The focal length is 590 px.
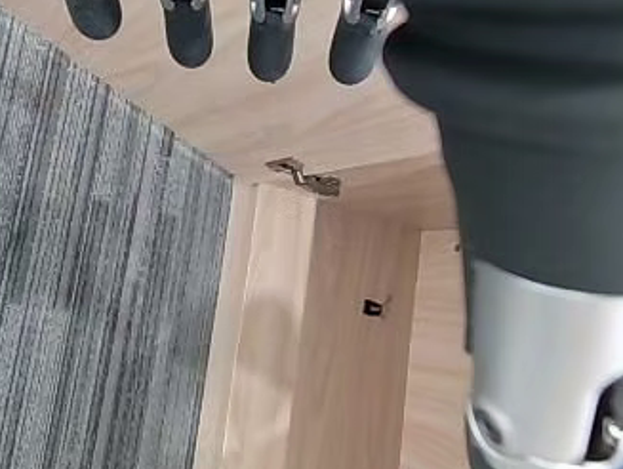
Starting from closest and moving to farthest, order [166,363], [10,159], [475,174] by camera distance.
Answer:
1. [475,174]
2. [10,159]
3. [166,363]

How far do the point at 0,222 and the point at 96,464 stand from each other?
29.9 cm

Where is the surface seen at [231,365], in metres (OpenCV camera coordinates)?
(-0.100, 0.161, 0.736)

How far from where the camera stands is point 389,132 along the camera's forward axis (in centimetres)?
56.8

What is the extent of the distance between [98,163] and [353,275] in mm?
388

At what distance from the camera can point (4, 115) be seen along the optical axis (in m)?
0.595

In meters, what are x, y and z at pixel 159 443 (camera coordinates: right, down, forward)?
(-0.188, 0.256, 0.722)

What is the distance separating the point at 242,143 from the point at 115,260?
0.204m

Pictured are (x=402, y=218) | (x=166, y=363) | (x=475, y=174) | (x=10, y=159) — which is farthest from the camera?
(x=402, y=218)

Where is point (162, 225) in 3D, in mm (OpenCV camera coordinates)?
(-185, -12, 722)

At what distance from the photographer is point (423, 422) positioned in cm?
88.9

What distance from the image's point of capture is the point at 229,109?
61.9cm

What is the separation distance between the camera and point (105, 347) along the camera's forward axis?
0.675 meters

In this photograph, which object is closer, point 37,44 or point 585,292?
point 585,292

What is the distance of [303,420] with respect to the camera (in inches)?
31.40

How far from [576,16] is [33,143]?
25.66 inches

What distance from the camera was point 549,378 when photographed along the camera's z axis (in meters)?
0.080

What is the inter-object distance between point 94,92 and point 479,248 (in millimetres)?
663

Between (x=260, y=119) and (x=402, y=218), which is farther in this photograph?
(x=402, y=218)

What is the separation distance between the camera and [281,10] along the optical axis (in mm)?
159

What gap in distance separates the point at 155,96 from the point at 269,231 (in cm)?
22.8

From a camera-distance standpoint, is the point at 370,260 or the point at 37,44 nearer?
the point at 37,44

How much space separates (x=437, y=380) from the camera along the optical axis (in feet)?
2.917
